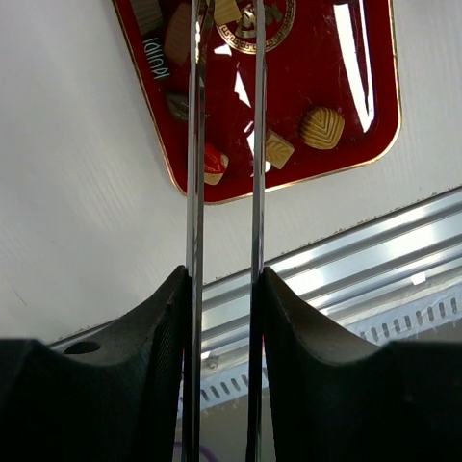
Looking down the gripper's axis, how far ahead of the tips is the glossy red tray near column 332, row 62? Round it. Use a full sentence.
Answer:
In the pointing direction, the distance still to close between the jaws and the glossy red tray is 0.18 m.
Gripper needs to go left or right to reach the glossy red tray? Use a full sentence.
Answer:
Horizontally, the glossy red tray is offset from the gripper to the right.
